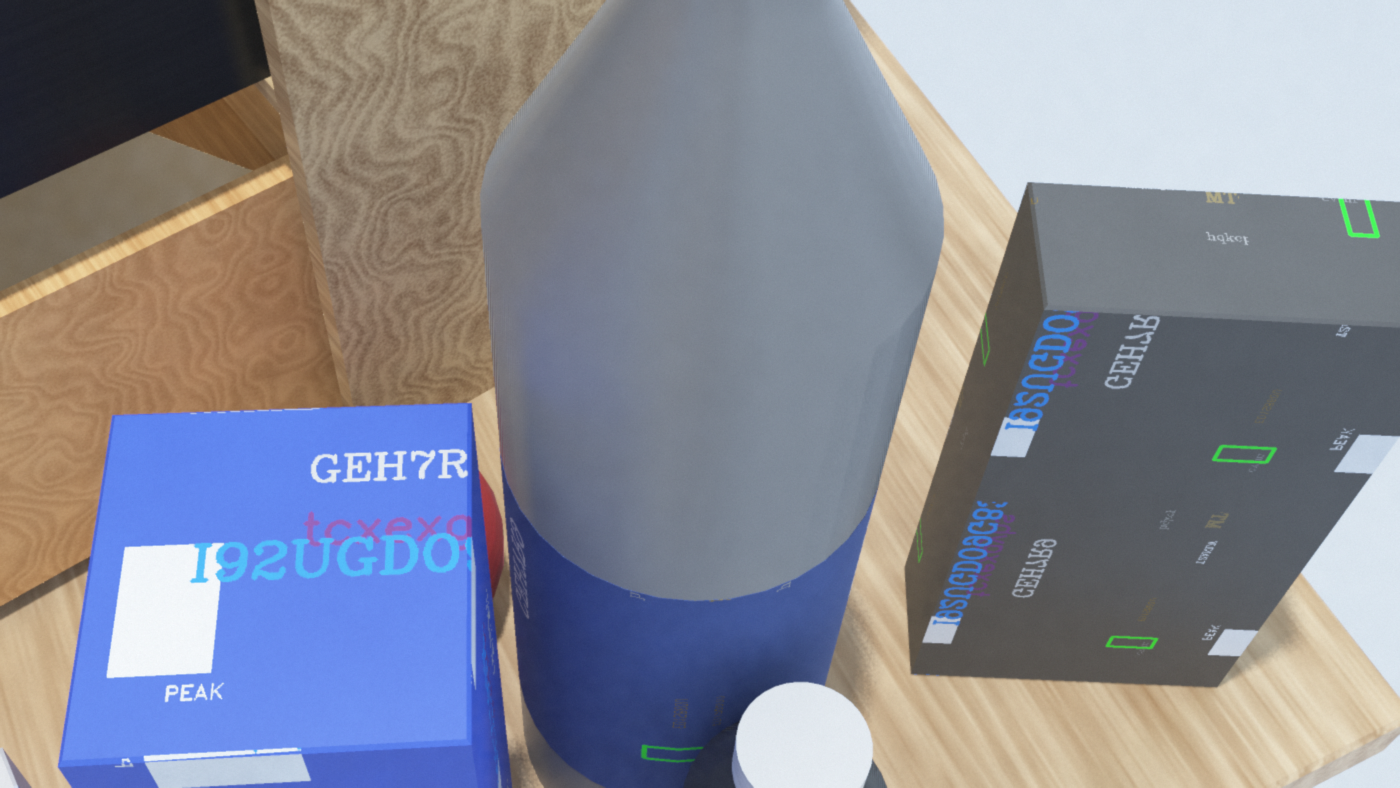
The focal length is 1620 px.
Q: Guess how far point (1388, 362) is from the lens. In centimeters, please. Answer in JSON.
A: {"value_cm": 37.1}
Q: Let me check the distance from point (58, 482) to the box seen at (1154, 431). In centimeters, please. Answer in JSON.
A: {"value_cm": 30.9}
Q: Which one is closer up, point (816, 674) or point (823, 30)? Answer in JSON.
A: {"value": "point (823, 30)"}
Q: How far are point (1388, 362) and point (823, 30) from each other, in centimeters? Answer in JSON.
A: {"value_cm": 18.3}
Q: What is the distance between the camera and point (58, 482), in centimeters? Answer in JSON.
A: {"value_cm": 47.4}
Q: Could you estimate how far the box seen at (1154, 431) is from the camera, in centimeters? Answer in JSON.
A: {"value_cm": 39.6}
